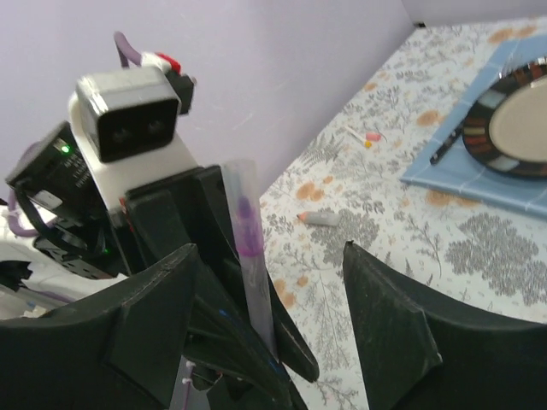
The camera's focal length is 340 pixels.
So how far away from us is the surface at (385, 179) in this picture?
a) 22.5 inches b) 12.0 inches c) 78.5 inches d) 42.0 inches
a

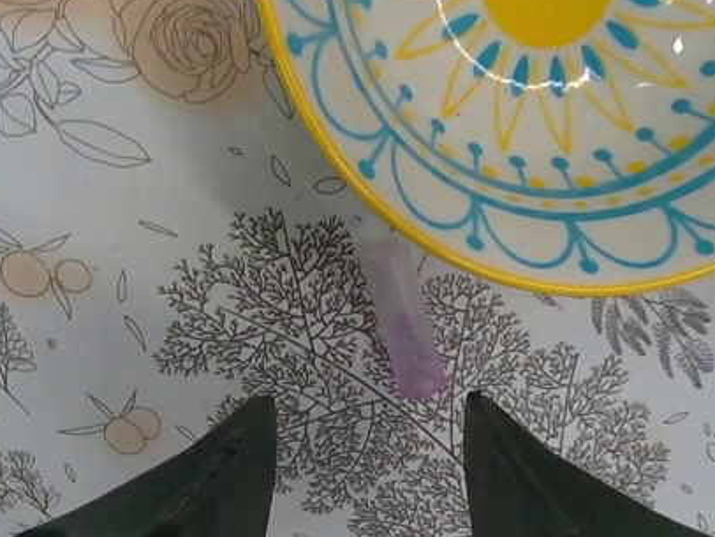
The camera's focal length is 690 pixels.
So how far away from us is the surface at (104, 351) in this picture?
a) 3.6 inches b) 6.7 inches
b

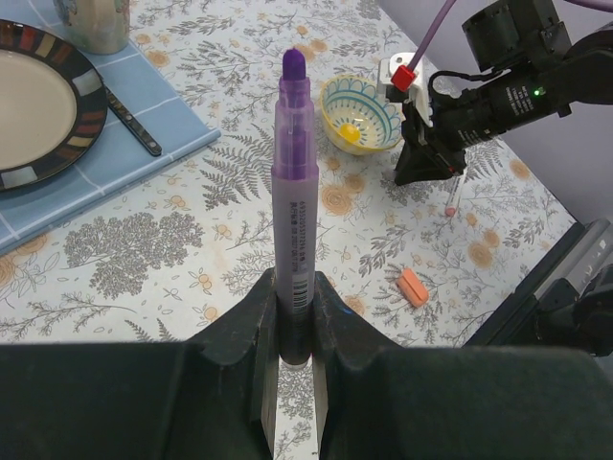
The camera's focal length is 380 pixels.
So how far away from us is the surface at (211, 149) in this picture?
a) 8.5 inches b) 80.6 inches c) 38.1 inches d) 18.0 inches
d

